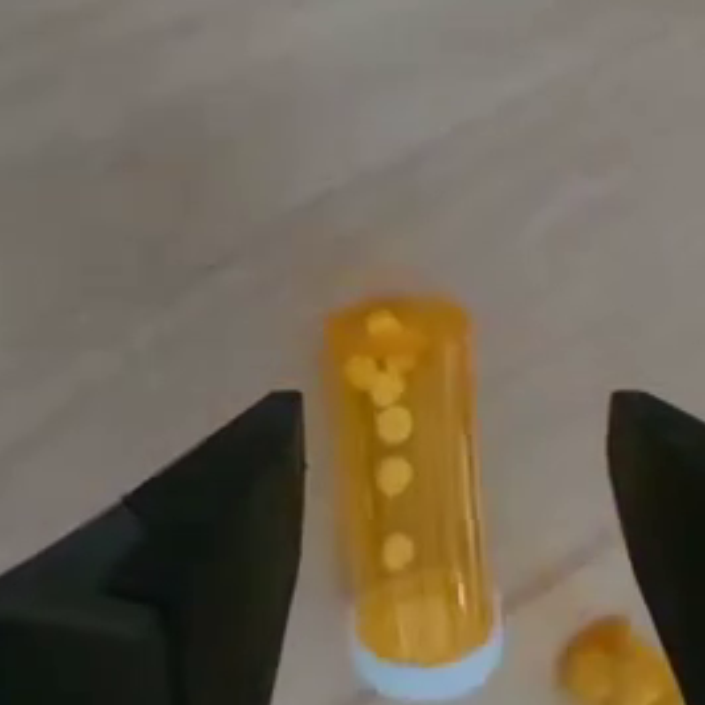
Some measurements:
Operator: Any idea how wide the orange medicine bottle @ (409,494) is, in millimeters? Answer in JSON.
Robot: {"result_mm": 23}
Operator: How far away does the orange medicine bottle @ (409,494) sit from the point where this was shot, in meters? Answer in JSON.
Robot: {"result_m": 0.137}
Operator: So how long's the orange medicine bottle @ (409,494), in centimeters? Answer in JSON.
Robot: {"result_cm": 7.0}
